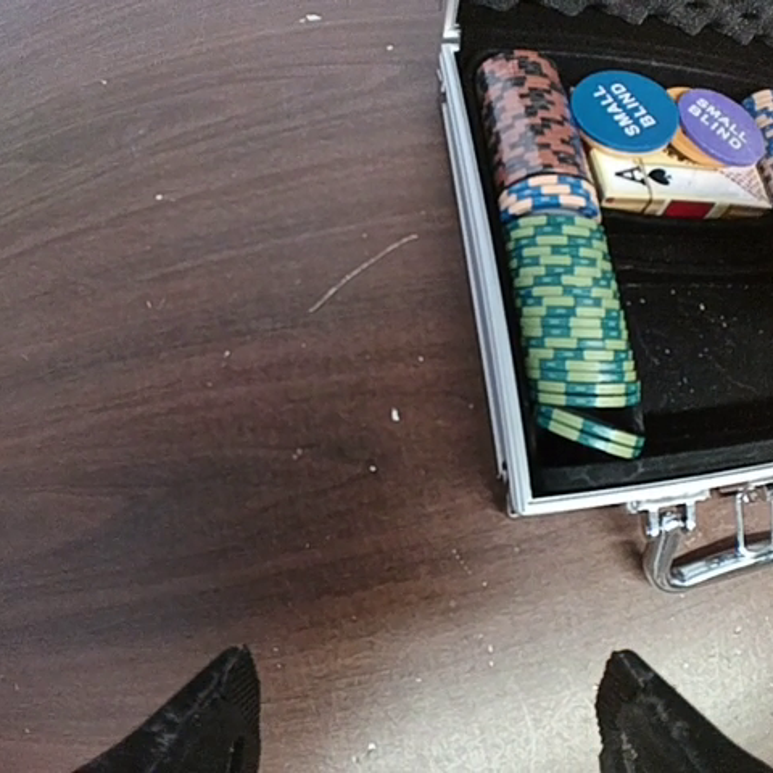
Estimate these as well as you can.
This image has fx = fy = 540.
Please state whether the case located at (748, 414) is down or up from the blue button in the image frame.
down
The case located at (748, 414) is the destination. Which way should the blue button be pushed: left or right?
right
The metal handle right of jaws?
Yep
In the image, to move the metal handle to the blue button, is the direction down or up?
up
